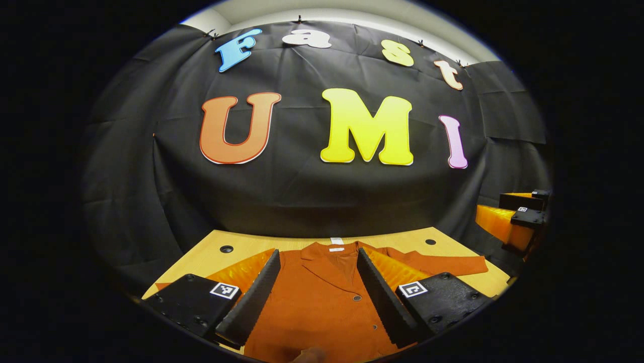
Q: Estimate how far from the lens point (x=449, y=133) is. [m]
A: 0.514 m
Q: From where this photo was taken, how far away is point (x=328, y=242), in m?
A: 0.566 m
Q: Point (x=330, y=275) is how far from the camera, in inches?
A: 15.0 in
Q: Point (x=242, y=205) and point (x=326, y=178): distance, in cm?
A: 30.6 cm
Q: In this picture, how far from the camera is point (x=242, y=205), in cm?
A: 50.9 cm
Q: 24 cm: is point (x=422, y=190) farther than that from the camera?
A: yes
